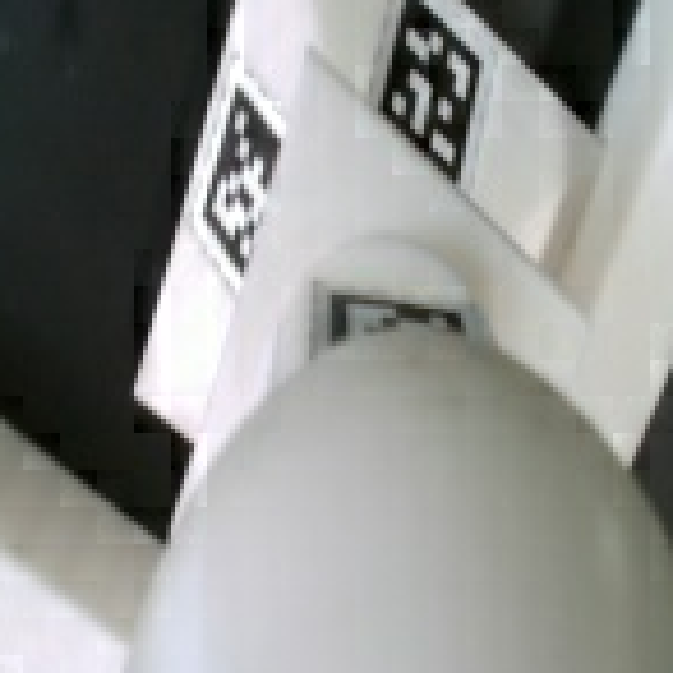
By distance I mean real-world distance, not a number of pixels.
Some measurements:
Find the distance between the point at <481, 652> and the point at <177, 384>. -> 14.0 centimeters
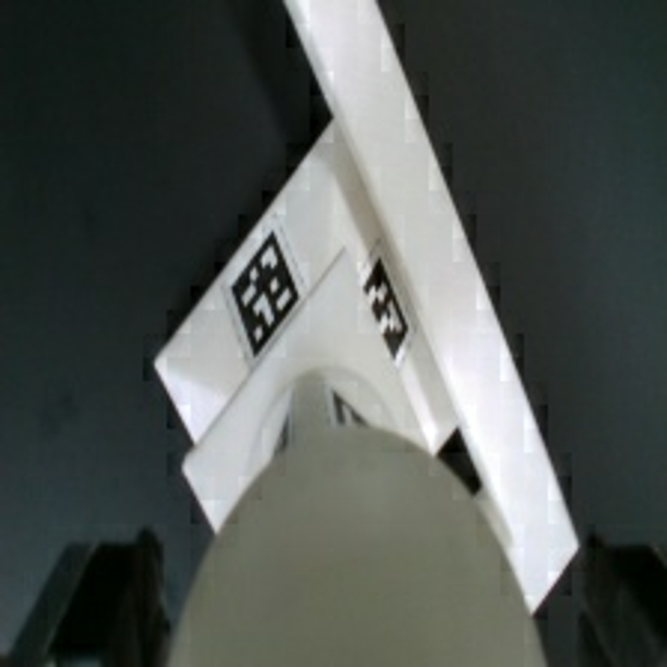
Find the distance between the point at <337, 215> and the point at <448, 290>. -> 4.2 centimeters
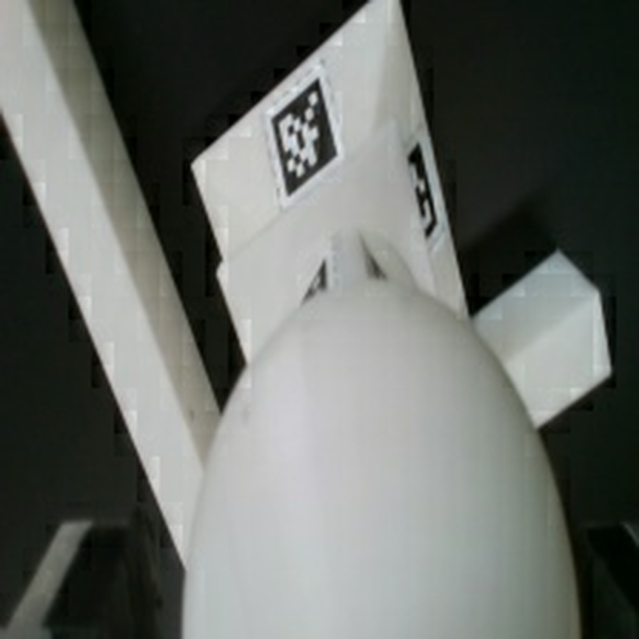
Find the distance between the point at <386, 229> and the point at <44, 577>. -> 9.1 centimeters
